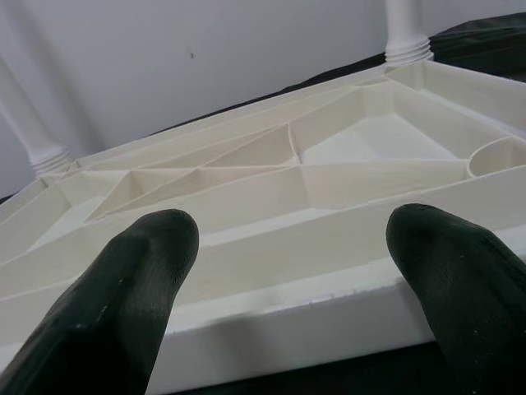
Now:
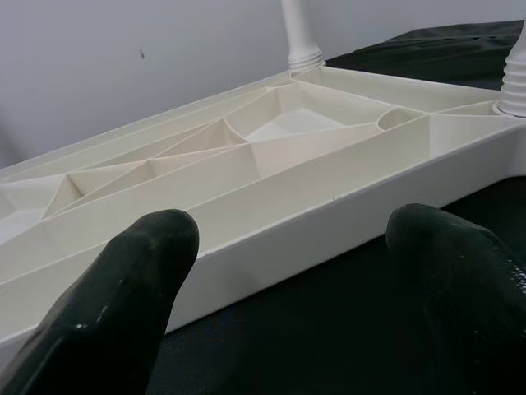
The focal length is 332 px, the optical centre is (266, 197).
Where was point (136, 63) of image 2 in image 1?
[189, 64]
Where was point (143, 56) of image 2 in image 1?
[192, 56]
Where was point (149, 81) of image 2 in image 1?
[200, 81]
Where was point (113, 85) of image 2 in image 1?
[167, 86]
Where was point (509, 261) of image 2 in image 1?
on the gripper
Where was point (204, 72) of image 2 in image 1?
[253, 70]
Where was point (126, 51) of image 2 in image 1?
[180, 52]
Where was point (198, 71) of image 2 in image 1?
[248, 69]
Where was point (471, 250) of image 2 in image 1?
on the gripper
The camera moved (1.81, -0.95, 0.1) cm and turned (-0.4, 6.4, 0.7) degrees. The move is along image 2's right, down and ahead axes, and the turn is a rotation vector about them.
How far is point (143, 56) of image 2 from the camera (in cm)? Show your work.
Same point in image 1: (192, 56)
Lens distortion: small
With the camera's turn undone = (192, 56) rotated by (0.4, -6.4, -0.7) degrees = (150, 50)
Parallax in x = 150 - 143 = 7 px, too small to triangulate
Depth by eye: about 53.8 cm
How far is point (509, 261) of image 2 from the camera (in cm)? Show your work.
Same point in image 1: it moves with the camera, so can't triangulate
Depth by eye: about 6.5 cm
